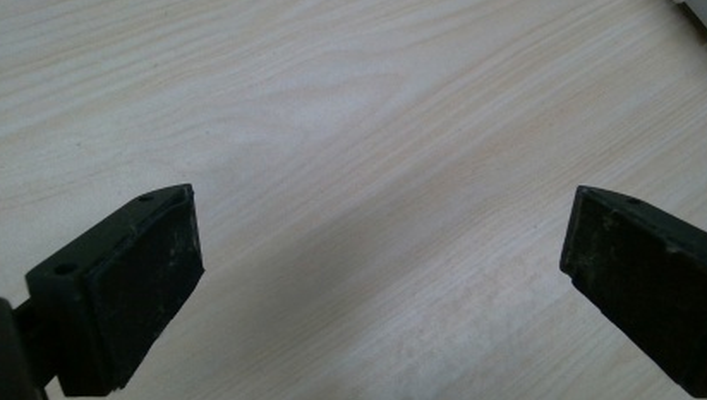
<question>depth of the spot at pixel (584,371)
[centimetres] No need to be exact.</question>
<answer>17 centimetres</answer>
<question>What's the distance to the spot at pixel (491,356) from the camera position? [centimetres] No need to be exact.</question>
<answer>17 centimetres</answer>
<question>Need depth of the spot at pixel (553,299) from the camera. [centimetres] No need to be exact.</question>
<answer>18 centimetres</answer>
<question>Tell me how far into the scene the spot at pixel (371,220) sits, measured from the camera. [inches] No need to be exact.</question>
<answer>7 inches</answer>
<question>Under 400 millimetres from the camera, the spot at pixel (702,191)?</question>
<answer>Yep</answer>
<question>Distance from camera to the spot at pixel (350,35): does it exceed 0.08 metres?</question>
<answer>Yep</answer>
